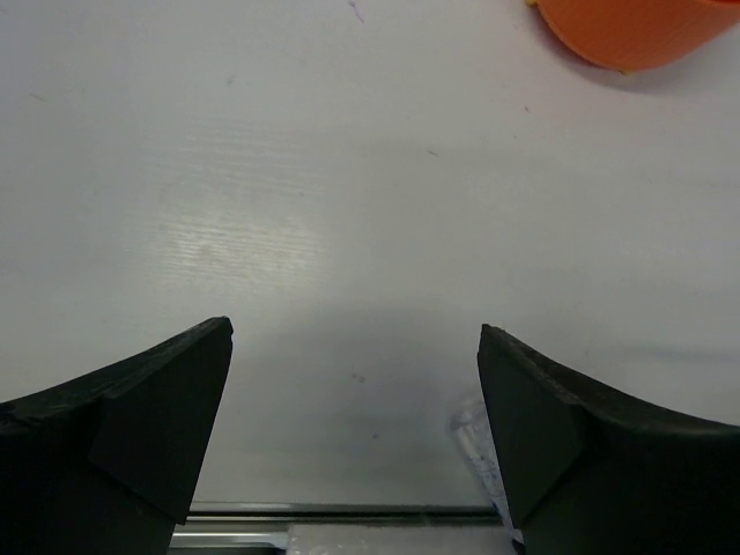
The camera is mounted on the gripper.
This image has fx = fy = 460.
viewer distance to the spot at pixel column 234, row 74: 294 mm.
viewer distance to the spot at pixel column 138, row 141: 284 mm.
viewer distance to the spot at pixel column 364, row 265: 301 mm.
viewer distance to the spot at pixel column 519, row 69: 323 mm.
viewer distance to the spot at pixel column 127, row 123: 283 mm.
viewer distance to the spot at pixel column 718, row 304: 338 mm.
the spot at pixel column 328, row 439 distance to camera: 294 mm.
